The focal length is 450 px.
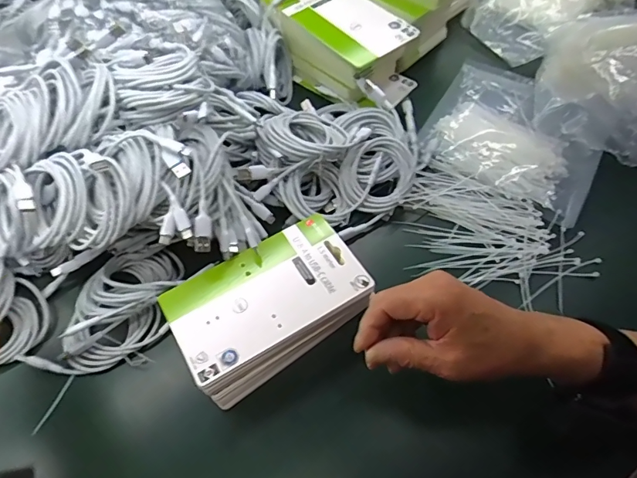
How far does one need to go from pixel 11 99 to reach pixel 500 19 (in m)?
0.66

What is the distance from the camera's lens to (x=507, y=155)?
1.774ft

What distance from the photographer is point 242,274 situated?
0.43 meters

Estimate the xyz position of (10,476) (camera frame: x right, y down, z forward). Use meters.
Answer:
(-0.212, 0.163, 0.298)

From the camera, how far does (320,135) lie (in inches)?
21.28

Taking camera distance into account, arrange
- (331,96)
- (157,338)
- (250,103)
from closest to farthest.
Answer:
(157,338), (250,103), (331,96)

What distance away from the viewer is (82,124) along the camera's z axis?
1.363 feet

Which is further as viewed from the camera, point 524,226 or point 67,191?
point 524,226

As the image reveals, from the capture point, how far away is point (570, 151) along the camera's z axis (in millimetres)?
553

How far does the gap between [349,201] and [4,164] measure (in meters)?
0.35

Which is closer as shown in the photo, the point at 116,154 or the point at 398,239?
the point at 116,154

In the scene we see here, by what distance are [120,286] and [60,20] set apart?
0.32 metres

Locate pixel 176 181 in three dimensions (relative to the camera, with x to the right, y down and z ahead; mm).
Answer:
(-129, -52, 405)

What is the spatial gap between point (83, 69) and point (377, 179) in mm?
334

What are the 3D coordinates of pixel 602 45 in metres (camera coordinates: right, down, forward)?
(0.318, -0.216, 0.522)

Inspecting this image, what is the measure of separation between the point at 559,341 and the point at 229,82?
1.539 ft

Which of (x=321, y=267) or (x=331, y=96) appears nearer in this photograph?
(x=321, y=267)

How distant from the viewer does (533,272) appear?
1.554ft

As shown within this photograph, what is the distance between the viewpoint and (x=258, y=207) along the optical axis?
0.48 m

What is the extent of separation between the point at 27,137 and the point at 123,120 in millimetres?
91

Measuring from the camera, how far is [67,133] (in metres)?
0.42

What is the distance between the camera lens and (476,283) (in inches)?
18.63

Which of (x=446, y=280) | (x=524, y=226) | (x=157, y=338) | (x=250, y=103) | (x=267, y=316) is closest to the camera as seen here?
(x=446, y=280)
